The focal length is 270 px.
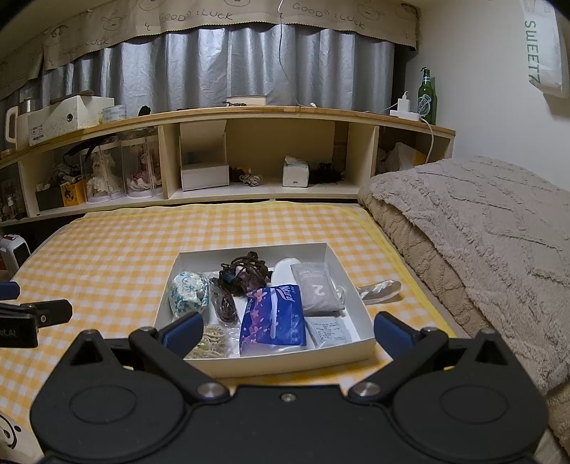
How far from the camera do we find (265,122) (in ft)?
3.138

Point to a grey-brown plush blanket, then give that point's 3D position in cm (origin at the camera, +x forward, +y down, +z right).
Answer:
(481, 250), at (39.9, 0.5, 35.3)

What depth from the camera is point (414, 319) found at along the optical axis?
0.437 m

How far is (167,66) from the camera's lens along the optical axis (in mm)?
826

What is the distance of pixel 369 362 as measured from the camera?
0.353 m

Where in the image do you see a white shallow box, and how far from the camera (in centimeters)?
(360,307), 40.6 centimeters

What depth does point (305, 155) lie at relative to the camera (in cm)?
105.0

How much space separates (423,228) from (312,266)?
0.265 meters

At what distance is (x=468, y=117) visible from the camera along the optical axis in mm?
724

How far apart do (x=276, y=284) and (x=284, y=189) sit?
0.472 m

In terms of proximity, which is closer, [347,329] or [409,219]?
[347,329]

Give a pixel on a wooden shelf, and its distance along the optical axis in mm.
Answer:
(249, 193), 860 mm

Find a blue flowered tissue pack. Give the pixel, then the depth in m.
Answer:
(274,321), 0.353 m

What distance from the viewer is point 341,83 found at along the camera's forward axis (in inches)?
37.83

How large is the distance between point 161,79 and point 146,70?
8.9 cm

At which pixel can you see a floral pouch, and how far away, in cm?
[188,293], 40.6 cm

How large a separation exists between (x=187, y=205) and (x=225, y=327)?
0.545m

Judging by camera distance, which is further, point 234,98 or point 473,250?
point 234,98

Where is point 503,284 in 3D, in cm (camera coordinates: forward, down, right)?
(33.0, 6.1, 35.1)

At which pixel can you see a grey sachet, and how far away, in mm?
(316,293), 447 mm

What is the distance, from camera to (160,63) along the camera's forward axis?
0.822 meters

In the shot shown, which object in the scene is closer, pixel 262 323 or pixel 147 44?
pixel 262 323

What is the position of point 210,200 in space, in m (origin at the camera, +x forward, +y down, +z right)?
(0.835, -0.156, -0.267)
